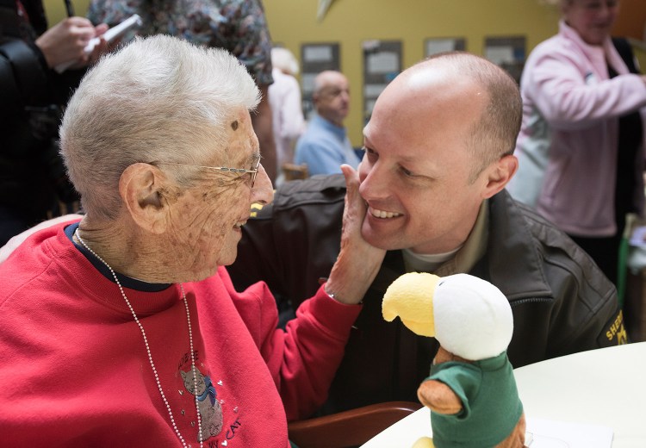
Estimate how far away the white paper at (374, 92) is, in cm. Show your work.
Edge pixels: (364, 86), (385, 86)
Physical size ~ 23.0 cm
Apparent size = 385 - 364 = 21 px
Focal length ~ 630 px
Distance = focal length * physical size / apparent size = 630 * 23.0 / 21 = 690.0 cm
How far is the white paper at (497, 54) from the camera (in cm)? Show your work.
Edge pixels: (484, 55), (514, 54)
Physical size ~ 29.3 cm
Apparent size = sqrt((514 - 484)**2 + (55 - 54)**2) = 30 px
Distance = focal length * physical size / apparent size = 630 * 29.3 / 30 = 615.3 cm
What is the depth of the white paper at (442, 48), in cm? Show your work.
Edge pixels: (425, 48), (455, 44)
Physical size ~ 31.6 cm
Apparent size = sqrt((455 - 425)**2 + (48 - 44)**2) = 30 px
Distance = focal length * physical size / apparent size = 630 * 31.6 / 30 = 663.6 cm
